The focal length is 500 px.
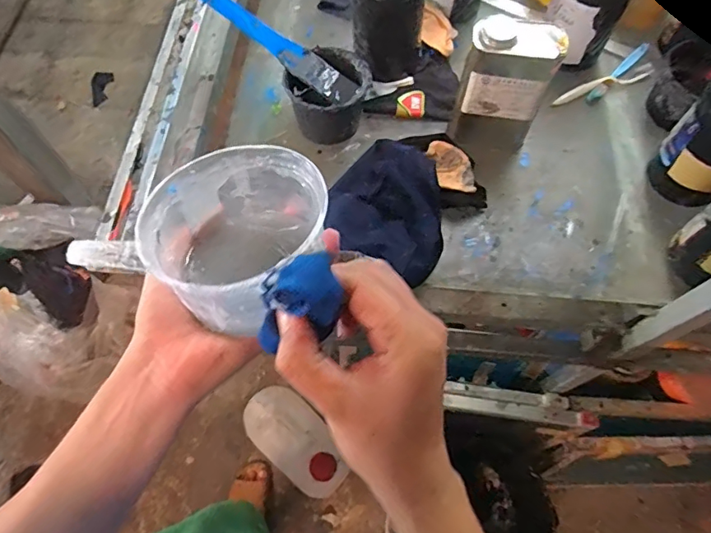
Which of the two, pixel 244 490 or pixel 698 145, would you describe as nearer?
pixel 698 145

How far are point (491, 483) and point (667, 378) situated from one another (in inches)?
16.00

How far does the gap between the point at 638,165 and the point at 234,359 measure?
65.1 cm

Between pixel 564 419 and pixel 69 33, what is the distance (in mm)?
1905

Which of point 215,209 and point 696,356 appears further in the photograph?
point 696,356

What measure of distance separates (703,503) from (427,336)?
1226 mm

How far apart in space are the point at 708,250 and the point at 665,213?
11.3 centimetres

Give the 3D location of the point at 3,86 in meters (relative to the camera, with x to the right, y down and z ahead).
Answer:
(-1.140, -0.583, 1.627)

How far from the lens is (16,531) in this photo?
0.302m

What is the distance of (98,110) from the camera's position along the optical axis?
64.35 inches

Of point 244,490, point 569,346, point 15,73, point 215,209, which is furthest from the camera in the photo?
point 15,73

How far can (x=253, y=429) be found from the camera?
3.463 feet

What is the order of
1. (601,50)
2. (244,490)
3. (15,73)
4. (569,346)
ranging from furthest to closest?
(15,73) → (244,490) → (601,50) → (569,346)

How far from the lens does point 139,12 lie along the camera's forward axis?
1.775 m

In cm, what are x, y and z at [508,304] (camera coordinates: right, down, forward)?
(20.4, 5.1, 66.7)

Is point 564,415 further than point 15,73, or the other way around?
point 15,73

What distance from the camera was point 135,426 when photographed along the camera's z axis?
0.297m

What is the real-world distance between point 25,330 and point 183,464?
0.501 m

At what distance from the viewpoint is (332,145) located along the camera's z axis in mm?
717

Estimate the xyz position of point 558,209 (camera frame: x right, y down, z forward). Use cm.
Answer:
(27.3, -7.7, 67.5)

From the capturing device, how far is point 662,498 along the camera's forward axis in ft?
3.728

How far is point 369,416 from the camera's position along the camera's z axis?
0.806 feet

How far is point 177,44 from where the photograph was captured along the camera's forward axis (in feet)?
2.514
